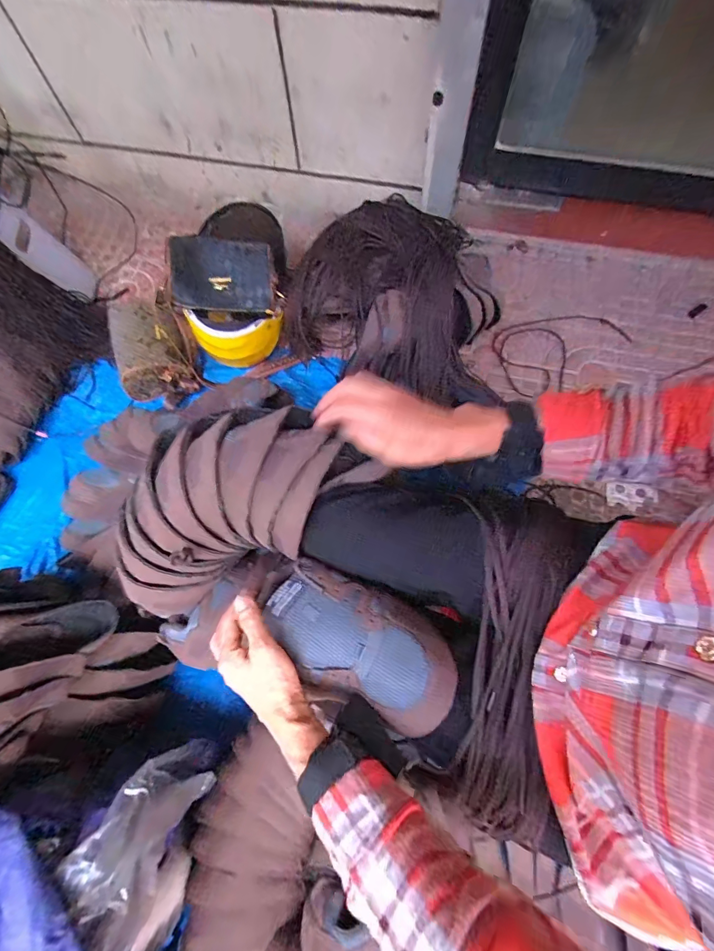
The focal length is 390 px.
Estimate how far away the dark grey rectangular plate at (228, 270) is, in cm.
81.7
